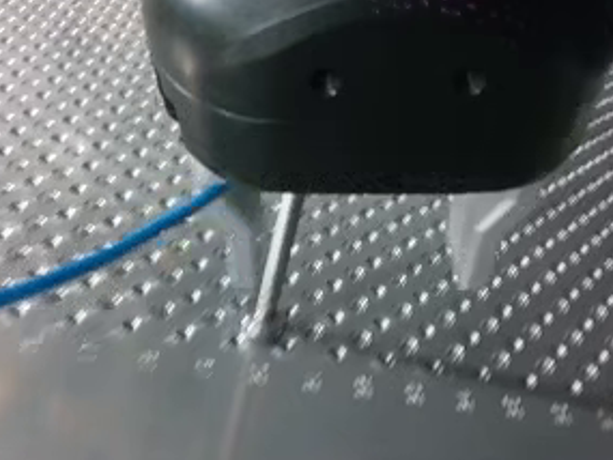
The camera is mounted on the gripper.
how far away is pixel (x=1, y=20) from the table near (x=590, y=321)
39.6cm

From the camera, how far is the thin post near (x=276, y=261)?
23.6cm

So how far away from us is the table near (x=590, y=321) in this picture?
30.5cm

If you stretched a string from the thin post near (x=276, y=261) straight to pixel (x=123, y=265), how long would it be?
7.1cm

